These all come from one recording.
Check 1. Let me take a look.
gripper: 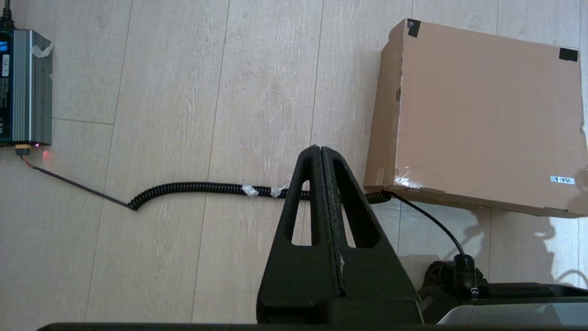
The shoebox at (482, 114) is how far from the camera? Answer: Somewhere near 51.3 cm.
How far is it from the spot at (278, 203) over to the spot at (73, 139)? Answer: Just about 44.9 cm.
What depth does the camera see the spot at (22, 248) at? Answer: The spot at (22, 248) sits about 59.3 cm away.
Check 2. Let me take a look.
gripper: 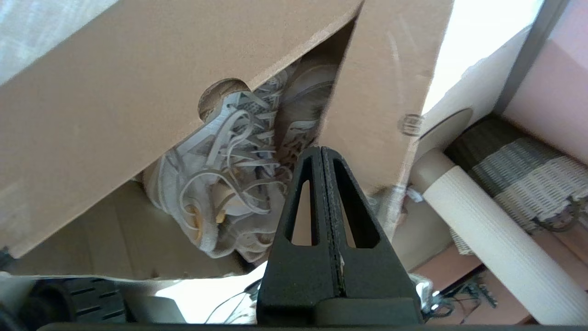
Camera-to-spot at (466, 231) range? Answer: Estimated at 63.6 cm.
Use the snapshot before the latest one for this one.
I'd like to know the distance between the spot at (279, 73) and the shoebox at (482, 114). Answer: About 39.4 cm, straight-line.
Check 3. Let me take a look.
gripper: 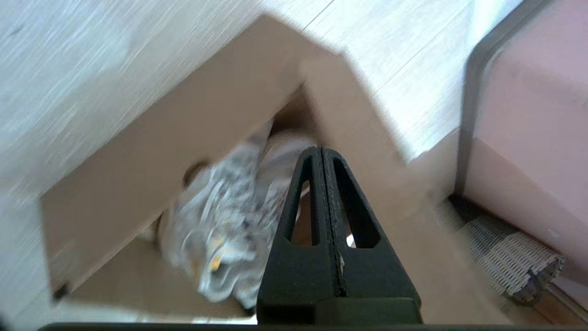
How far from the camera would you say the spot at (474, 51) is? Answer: Estimated at 57.8 cm.
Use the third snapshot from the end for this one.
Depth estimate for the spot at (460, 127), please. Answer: Estimated at 50.9 cm.
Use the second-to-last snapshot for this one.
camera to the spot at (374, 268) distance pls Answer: Around 7.6 cm.
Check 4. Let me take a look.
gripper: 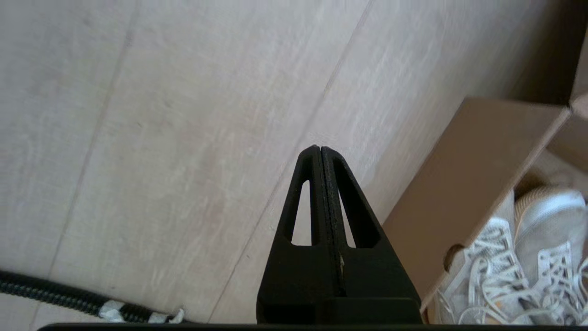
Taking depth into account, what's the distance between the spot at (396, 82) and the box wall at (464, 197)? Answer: That's roughly 14.3 cm.
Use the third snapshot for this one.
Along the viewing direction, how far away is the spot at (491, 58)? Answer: About 56.2 cm from the camera.
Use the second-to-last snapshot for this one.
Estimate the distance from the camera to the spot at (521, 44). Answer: It's 54.3 cm away.
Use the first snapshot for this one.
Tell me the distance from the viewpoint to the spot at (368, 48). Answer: Its depth is about 64.3 cm.
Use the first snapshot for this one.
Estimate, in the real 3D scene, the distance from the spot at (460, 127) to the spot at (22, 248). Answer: About 86.9 cm.
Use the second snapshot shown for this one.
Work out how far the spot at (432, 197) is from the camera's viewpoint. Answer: I'd estimate 67.2 cm.
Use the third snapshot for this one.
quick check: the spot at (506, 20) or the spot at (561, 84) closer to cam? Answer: That's the spot at (561, 84).
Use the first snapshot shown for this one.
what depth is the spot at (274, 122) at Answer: The spot at (274, 122) sits about 63.4 cm away.
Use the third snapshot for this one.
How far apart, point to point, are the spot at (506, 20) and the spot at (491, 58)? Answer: Estimated: 7.8 cm.
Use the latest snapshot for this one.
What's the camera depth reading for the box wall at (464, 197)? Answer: 29.0 cm or so.
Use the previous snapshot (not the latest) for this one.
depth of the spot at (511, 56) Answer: Somewhere near 54.6 cm.
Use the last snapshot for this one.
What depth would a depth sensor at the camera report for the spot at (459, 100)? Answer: About 34.9 cm.
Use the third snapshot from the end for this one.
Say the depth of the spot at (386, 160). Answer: Maybe 13.3 cm.
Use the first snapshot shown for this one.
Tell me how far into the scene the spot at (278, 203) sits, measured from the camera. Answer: Roughly 61.6 cm from the viewpoint.
